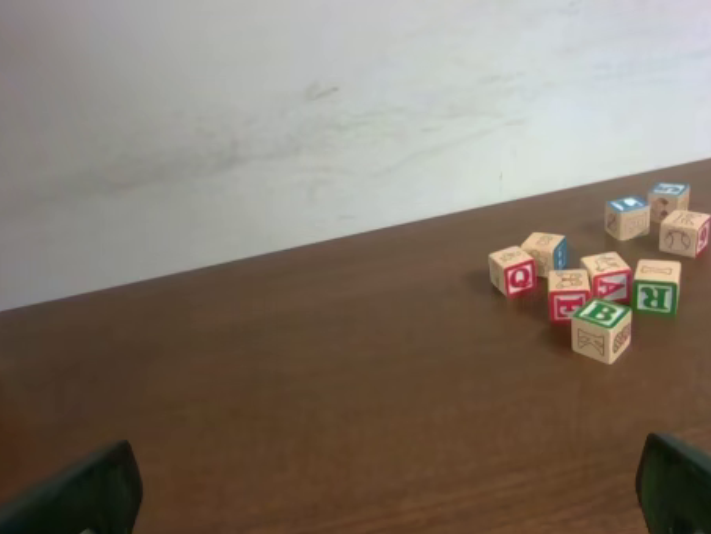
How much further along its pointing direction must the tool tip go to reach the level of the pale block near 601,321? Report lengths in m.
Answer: 0.228 meters
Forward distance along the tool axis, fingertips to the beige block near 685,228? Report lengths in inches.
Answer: 13.4 inches
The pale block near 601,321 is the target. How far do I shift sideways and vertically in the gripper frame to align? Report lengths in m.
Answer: 0.142 meters right, 0.102 meters down
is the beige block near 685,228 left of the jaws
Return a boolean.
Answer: false
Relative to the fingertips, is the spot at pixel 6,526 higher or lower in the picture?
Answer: lower
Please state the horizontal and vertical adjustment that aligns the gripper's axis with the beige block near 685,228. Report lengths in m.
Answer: 0.250 meters right, 0.076 meters down
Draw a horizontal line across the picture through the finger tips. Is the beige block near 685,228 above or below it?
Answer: above
